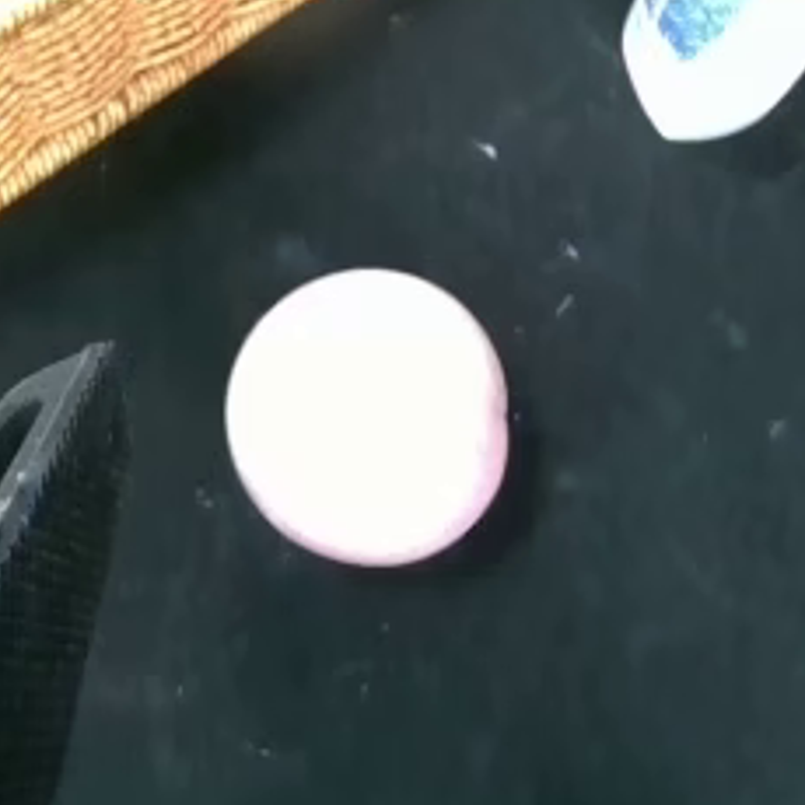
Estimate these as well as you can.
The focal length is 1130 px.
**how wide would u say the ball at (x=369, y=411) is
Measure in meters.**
0.064

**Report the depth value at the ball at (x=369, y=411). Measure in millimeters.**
254

